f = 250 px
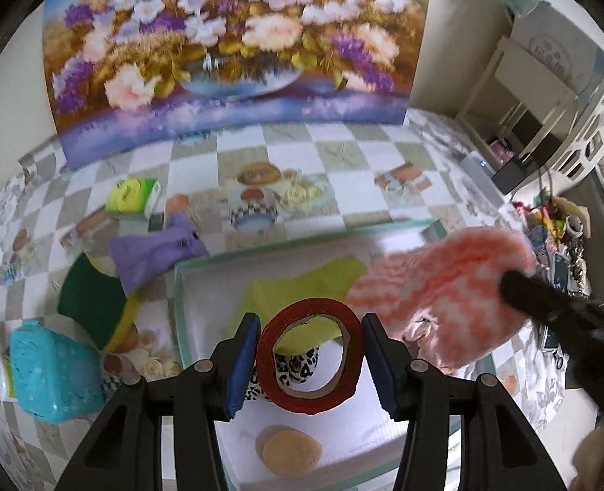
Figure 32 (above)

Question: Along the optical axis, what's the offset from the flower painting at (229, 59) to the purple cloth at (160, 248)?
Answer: -5.0 cm

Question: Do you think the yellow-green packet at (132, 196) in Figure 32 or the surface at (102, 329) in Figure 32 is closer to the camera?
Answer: the surface at (102, 329) in Figure 32

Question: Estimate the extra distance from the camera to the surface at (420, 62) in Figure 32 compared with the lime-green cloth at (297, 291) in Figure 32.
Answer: 13.8 cm

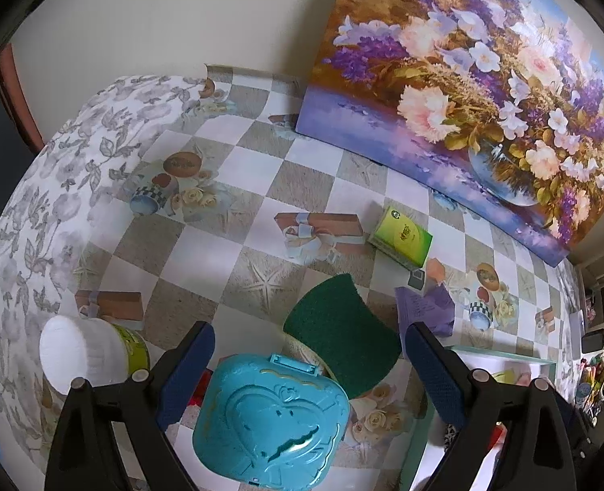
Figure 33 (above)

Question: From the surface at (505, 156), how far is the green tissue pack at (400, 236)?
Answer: 21.5 cm

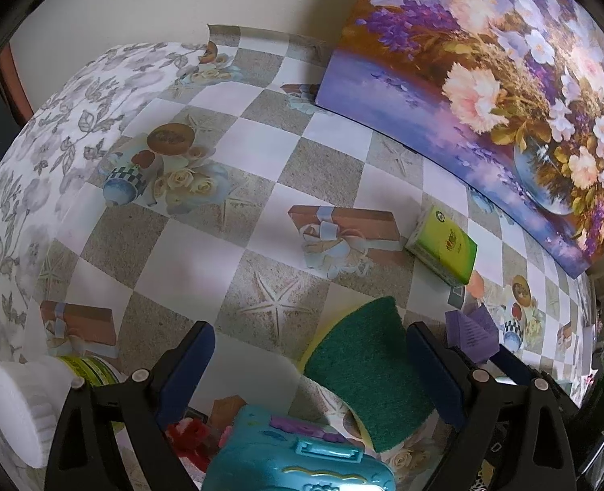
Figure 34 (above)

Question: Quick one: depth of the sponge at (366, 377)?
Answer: 13.0 cm

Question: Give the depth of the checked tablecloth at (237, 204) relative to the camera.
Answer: 18.5 cm

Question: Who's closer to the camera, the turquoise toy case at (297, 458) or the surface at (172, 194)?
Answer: the turquoise toy case at (297, 458)

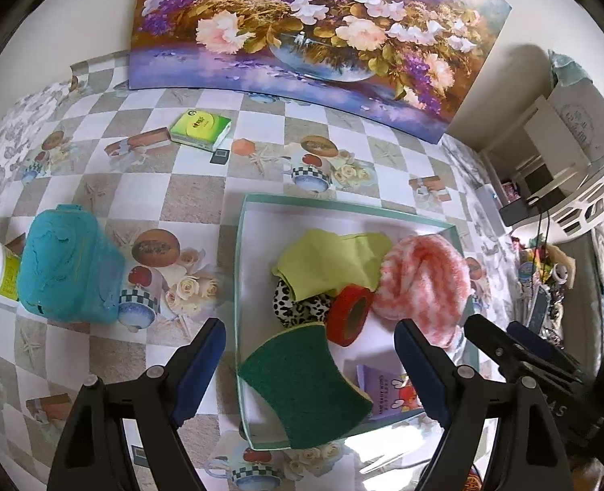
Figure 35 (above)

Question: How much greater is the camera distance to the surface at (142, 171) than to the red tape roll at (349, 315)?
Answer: 3.7 cm

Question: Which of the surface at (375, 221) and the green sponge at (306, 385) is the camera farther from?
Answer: the surface at (375, 221)

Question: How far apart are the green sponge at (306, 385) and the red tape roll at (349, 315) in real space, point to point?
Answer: 7.0 cm

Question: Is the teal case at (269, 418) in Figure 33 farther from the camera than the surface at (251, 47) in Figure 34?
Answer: no

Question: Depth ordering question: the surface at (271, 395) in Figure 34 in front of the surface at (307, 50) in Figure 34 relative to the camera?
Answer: yes

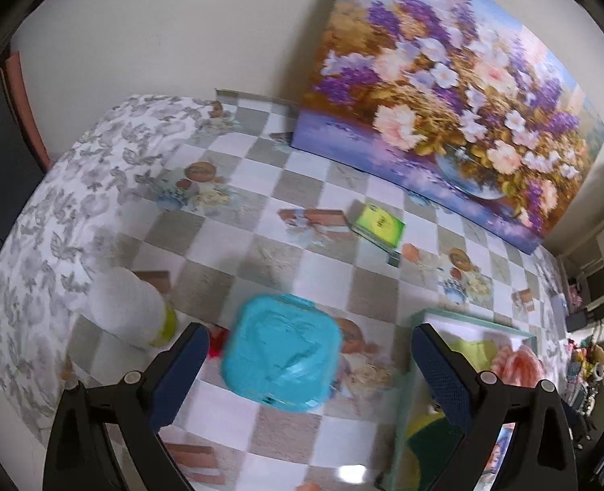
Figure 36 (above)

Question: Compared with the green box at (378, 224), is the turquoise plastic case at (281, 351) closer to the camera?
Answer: yes

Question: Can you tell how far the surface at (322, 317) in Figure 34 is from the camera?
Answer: 16.7 cm

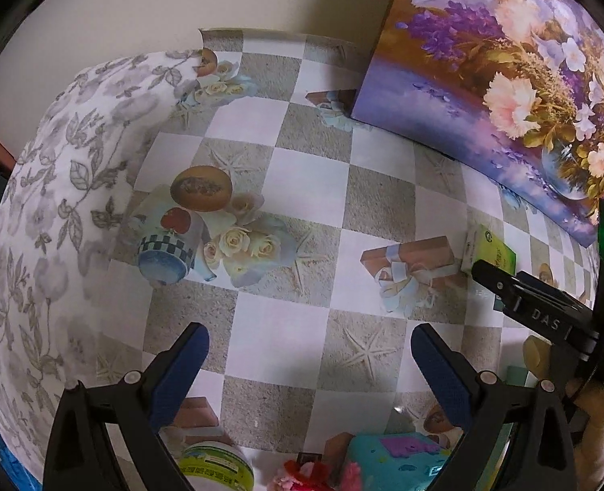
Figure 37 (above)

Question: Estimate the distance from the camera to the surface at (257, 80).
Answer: 22.0 cm

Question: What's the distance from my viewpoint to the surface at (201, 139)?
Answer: 19.5 cm

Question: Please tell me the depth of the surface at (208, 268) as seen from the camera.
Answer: 17.0 cm

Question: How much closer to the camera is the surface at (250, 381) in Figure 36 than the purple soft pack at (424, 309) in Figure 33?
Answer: 4.7 cm

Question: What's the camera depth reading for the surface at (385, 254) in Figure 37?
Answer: 19.0 cm

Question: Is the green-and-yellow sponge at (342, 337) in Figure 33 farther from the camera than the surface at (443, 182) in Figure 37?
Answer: no

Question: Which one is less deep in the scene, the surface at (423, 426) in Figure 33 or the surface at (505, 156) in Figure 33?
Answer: the surface at (423, 426) in Figure 33

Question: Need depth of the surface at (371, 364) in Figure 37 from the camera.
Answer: 16.7 cm

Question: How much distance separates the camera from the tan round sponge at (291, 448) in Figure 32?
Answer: 15.5 cm

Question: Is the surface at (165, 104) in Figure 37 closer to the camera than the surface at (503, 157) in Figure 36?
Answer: yes

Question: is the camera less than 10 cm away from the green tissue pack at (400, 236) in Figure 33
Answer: no

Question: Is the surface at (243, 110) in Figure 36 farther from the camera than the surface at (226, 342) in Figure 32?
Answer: yes

